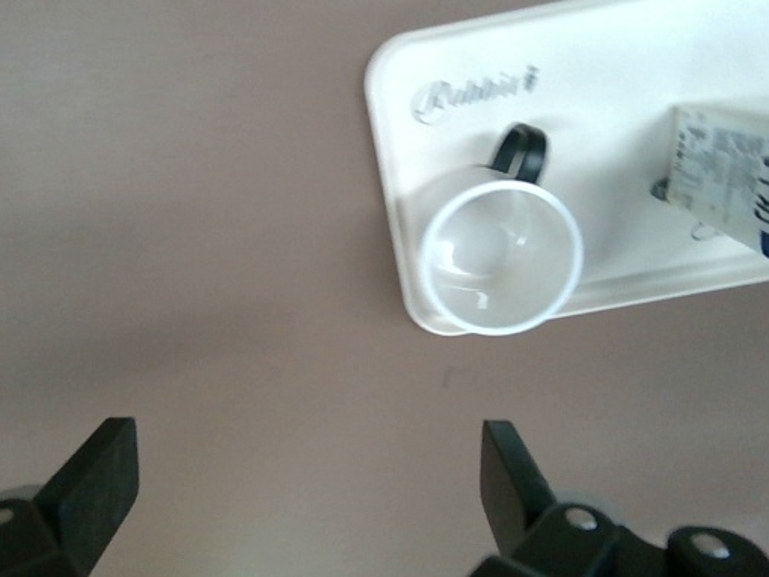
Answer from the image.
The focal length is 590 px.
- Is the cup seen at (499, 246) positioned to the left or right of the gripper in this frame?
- Easy: right.
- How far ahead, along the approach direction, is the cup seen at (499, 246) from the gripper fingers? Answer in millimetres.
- 270 millimetres more.
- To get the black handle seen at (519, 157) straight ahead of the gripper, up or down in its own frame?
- In the gripper's frame, the vertical direction toward the black handle seen at (519, 157) is up.
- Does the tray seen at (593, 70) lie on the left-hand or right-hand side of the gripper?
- It's right for the tray seen at (593, 70).
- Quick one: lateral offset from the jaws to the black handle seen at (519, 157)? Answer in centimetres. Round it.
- For the black handle seen at (519, 157): 12 centimetres to the right.
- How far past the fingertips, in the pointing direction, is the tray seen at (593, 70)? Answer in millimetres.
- 247 millimetres from the fingertips.
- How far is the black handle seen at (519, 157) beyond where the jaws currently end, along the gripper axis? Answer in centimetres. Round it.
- Estimated 21 centimetres.
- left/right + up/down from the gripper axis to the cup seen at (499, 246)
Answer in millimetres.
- The alignment correction needed for the cup seen at (499, 246) in the gripper frame is 123 millimetres to the right and 27 millimetres up.
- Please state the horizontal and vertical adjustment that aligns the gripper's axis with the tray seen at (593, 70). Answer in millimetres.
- The alignment correction needed for the tray seen at (593, 70) in the gripper's own frame is 179 millimetres to the right and 151 millimetres up.
